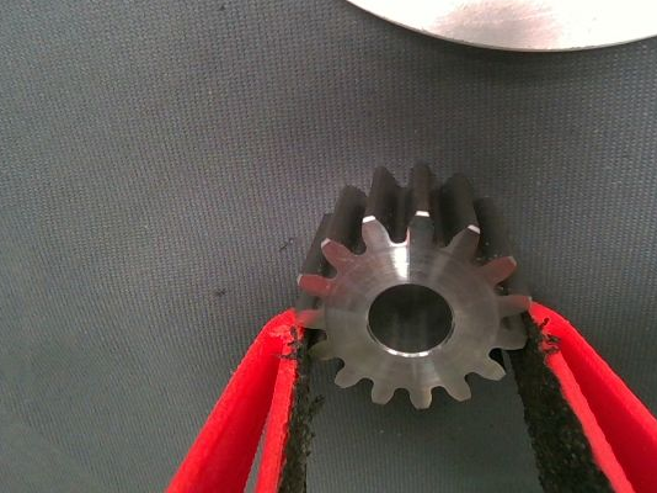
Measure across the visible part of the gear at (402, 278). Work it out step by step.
Physical size ≈ 3.8 cm
Endpoints: (369, 193), (445, 389)
Apparent size = √((445 − 369)² + (389 − 193)²) = 210 px
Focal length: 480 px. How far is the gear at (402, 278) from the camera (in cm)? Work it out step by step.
Depth = focal length × physical size / apparent size = 480 × 3.8 / 210 = 8.7 cm
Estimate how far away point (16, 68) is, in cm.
9.8
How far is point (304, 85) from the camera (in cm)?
9.4
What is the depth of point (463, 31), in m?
0.081
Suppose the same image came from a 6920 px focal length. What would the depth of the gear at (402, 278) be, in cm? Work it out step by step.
Depth = focal length × physical size / apparent size = 6920 × 3.8 / 210 = 125.2 cm
